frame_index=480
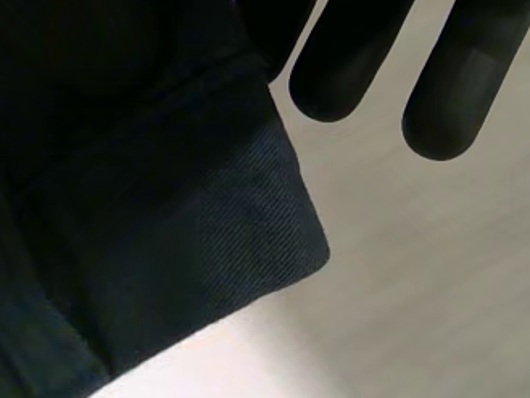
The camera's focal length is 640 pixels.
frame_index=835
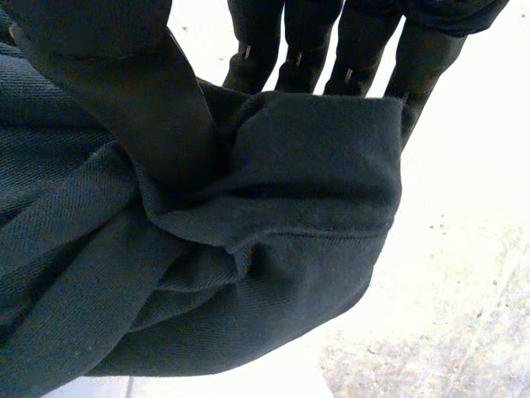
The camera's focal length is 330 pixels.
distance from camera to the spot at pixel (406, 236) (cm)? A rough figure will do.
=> 57 cm.
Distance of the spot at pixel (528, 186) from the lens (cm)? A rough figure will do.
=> 60 cm.
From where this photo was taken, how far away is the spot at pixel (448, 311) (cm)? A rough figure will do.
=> 62 cm.
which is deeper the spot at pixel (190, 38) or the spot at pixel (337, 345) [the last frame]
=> The spot at pixel (337, 345).
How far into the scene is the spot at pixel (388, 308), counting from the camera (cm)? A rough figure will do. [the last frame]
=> 59 cm.
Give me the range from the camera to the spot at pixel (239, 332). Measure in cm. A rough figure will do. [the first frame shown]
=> 64 cm.
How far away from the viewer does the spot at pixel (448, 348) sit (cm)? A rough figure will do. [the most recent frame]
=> 64 cm.
